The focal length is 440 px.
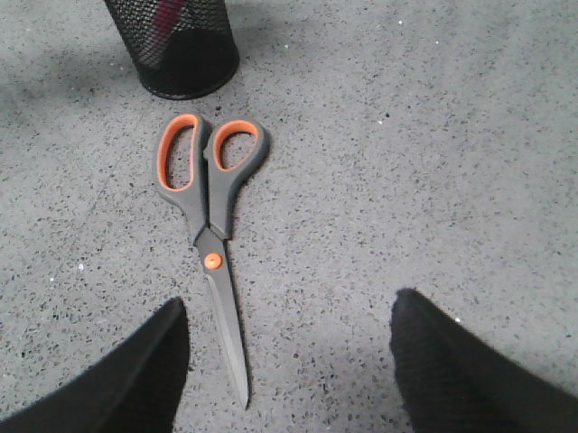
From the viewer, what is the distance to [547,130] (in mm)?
294

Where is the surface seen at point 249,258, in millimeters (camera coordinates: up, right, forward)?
(-31, -26, 265)

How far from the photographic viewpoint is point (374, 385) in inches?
8.69

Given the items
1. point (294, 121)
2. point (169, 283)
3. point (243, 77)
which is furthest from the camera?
point (243, 77)

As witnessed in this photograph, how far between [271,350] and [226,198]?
97 millimetres

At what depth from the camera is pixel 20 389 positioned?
0.237m

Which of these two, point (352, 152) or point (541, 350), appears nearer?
point (541, 350)

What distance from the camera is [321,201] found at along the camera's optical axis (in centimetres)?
28.2

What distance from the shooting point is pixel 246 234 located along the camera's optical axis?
27.4 cm

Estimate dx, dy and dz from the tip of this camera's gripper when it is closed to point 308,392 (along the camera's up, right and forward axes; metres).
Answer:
(-0.061, 0.007, 0.105)

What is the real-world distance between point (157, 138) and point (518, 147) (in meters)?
0.242

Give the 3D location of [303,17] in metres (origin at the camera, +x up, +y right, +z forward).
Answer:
(0.165, 0.010, 0.387)

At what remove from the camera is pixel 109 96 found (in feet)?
1.165

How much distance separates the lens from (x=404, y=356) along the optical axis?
106mm

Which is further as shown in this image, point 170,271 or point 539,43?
point 539,43

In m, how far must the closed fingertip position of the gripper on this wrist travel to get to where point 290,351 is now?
0.124

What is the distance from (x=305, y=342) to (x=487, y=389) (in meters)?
0.173

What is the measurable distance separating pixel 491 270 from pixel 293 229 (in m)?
0.115

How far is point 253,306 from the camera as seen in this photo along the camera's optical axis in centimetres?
24.9

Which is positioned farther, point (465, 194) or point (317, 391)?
point (465, 194)

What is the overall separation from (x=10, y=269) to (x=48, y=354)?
67 millimetres

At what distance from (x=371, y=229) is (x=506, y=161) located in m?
0.100

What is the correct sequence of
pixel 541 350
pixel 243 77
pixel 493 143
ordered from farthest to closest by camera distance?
1. pixel 243 77
2. pixel 493 143
3. pixel 541 350

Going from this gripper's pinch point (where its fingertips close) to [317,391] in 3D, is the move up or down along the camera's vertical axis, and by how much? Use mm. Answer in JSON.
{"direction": "down", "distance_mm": 60}

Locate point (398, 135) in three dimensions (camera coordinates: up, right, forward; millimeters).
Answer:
(49, 73, 305)

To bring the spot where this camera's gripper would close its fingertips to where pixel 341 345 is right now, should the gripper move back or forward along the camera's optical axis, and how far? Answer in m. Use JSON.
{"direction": "forward", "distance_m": 0.115}

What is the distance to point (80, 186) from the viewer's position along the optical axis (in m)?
0.308
